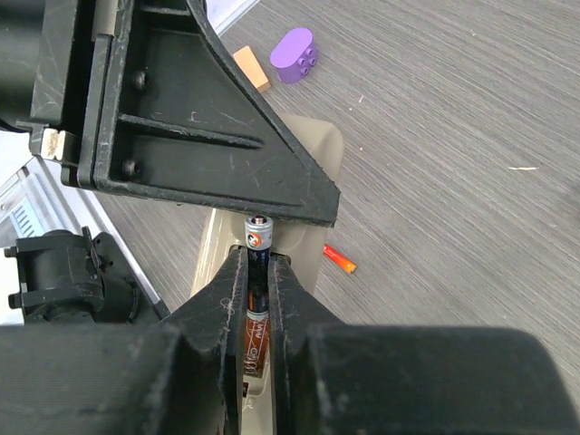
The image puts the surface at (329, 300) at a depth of 40 cm.
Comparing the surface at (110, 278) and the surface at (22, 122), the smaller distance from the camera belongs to the surface at (22, 122).
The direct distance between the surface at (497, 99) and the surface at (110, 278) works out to 46 cm.
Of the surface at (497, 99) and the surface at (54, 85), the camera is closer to the surface at (54, 85).
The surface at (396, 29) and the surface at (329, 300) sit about 34 cm from each other.
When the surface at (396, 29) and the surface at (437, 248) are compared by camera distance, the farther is the surface at (396, 29).
